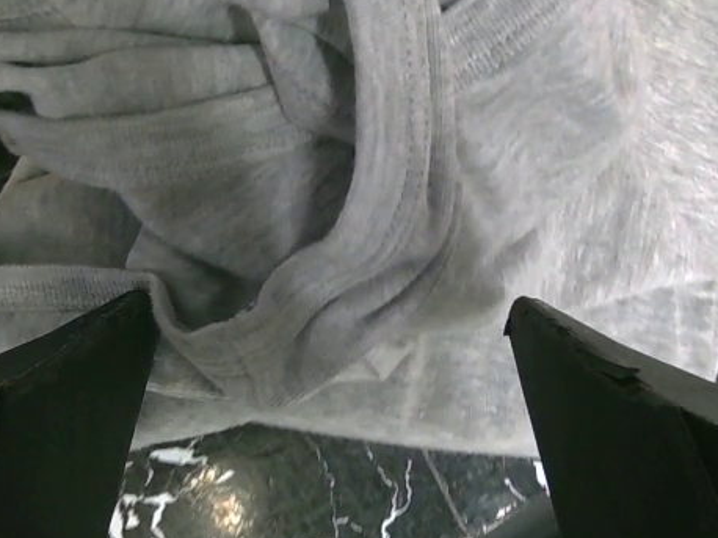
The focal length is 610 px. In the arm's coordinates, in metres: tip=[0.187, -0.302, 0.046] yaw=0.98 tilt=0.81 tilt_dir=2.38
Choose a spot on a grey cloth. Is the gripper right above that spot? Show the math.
Grey cloth: pixel (361, 101)
Spot straight below the gripper: (336, 315)
Error right in the picture ~ -0.005 m (measured parallel to the ground, though from here the point appears right of the landing spot)
Error up in the picture ~ 0.045 m
Picture right, in the arm's axes = (cos(yaw), sin(yaw)) = (cos(0.98), sin(0.98)) = (0.557, 0.830)
Picture up, in the arm's axes = (-sin(yaw), cos(yaw)) = (-0.830, 0.557)
Move = error right * picture right + error up * picture up = -0.005 * (0.557, 0.830) + 0.045 * (-0.830, 0.557) = (-0.040, 0.021) m
Target = tip + move = (0.187, -0.302) + (-0.040, 0.021) = (0.147, -0.281) m
Length of the move = sqrt((-0.040)**2 + 0.021**2) = 0.045 m
Lined up (within 0.02 m)? 0.045 >= 0.02, so no
